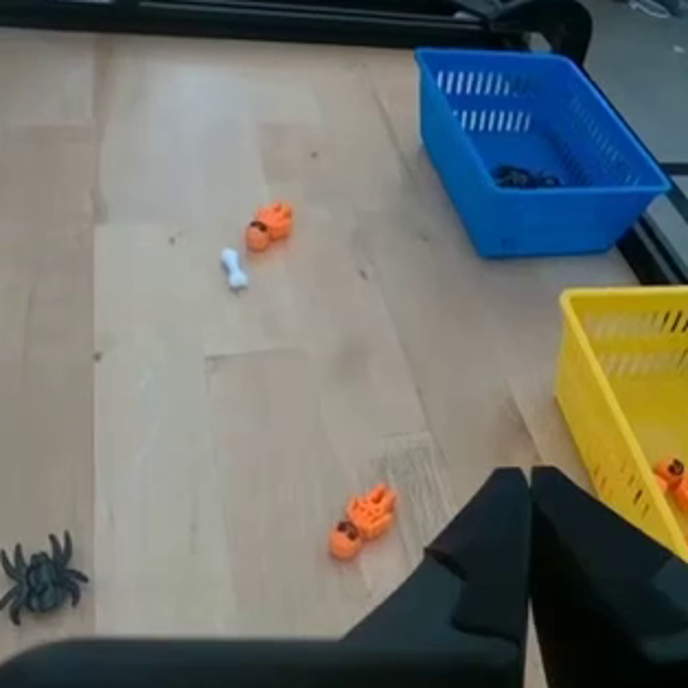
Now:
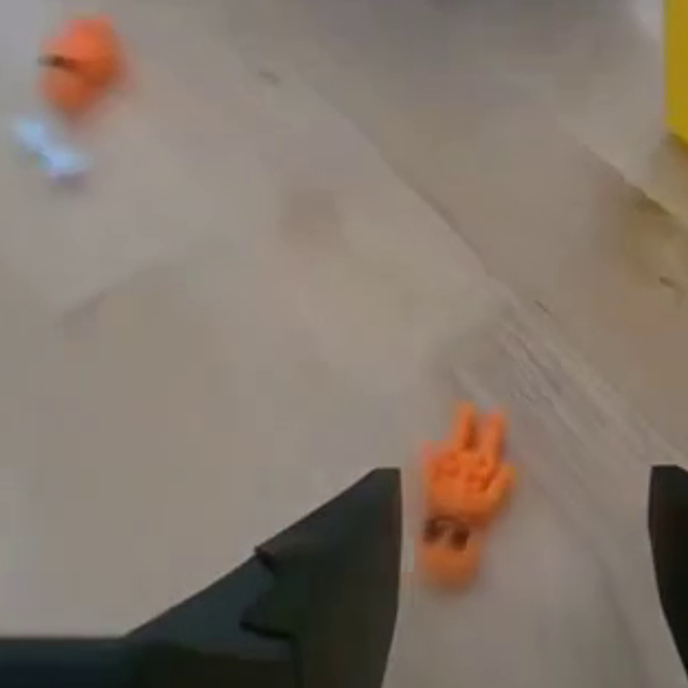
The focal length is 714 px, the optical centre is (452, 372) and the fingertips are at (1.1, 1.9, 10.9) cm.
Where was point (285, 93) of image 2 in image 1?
[368, 287]
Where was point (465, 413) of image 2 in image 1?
[380, 486]
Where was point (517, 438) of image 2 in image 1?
[399, 508]
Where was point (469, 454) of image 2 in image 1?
[373, 504]
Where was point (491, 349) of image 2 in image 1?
[408, 463]
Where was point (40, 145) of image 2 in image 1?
[231, 264]
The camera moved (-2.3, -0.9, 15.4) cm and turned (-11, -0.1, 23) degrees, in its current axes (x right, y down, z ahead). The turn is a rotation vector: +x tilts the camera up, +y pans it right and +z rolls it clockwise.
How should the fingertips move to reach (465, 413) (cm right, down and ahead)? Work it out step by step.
Same point in image 1: (380, 486)
Lens distortion: small
With the camera's turn undone = (380, 486) rotated by (11, 0.1, -23) degrees = (405, 370)
Parallax in x = 405 − 465 = -60 px
Pixels from centre = 405 − 452 = -47 px
Depth = (focal length × move right − pixels from centre × move ahead) ÷ parallax = (714 × (-2.3) − (-47) × 15.4) ÷ (-60) = (-1642.2 − (-723.8)) ÷ (-60) = -918.4 ÷ (-60) = 15.3 cm
Right of the camera = (x − centre x) × depth ÷ focal length = (465 − 452) × 15.3 ÷ 714 = 0.3 cm
Down from the camera = (y − centre y) × depth ÷ focal length = (413 − 372) × 15.3 ÷ 714 = 0.9 cm
From the fingertips = (right, down, depth) − fingertips = (0.3, 0.9, 15.3) − (1.1, 1.9, 10.9) = (-0.8, -1.0, 4.4) cm
If I closed now, would that point be between the fingertips? no
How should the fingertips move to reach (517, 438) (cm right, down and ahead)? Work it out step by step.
Same point in image 1: (399, 508)
Lens distortion: small
With the camera's turn undone = (399, 508) rotated by (11, 0.1, -23) degrees = (431, 382)
Parallax in x = 431 − 517 = -86 px
Pixels from centre = 431 − 452 = -21 px
Depth = (focal length × move right − pixels from centre × move ahead) ÷ parallax = (714 × (-2.3) − (-21) × 15.4) ÷ (-86) = (-1642.2 − (-323.4)) ÷ (-86) = -1318.8 ÷ (-86) = 15.3 cm
Right of the camera = (x − centre x) × depth ÷ focal length = (517 − 452) × 15.3 ÷ 714 = 1.4 cm
Down from the camera = (y − centre y) × depth ÷ focal length = (438 − 372) × 15.3 ÷ 714 = 1.4 cm
From the fingertips = (right, down, depth) − fingertips = (1.4, 1.4, 15.3) − (1.1, 1.9, 10.9) = (0.3, -0.5, 4.4) cm
If I closed now, would that point be between the fingertips? no
